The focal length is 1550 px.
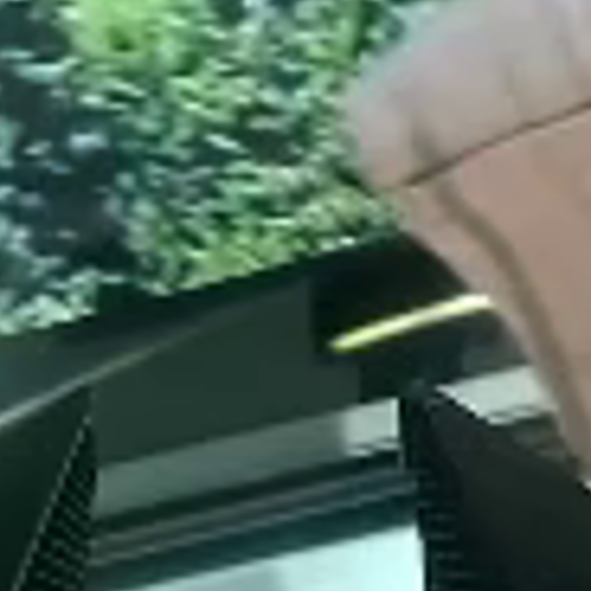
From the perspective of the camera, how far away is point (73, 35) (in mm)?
289

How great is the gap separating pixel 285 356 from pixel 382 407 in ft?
0.079

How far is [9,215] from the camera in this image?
0.310 m

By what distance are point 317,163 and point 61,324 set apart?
0.218 feet

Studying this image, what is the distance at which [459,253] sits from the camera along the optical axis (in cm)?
30.8

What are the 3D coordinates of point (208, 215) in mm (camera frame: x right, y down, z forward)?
(-17, -16, 308)

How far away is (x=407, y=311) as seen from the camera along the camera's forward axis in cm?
32.1

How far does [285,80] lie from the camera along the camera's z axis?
292 mm

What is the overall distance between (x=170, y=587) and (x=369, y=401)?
0.231 ft

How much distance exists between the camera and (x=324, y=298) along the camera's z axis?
0.319 metres

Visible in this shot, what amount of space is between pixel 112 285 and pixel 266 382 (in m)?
0.040

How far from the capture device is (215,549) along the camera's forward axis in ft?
1.173

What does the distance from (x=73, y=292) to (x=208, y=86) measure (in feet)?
0.182

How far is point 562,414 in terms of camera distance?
1.079ft

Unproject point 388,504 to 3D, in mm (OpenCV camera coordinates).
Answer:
(20, 46, 348)

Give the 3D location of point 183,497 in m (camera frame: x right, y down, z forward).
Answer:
(-0.025, 0.045, 0.351)

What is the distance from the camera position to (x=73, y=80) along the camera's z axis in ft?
0.966

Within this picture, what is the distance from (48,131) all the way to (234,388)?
0.234 feet
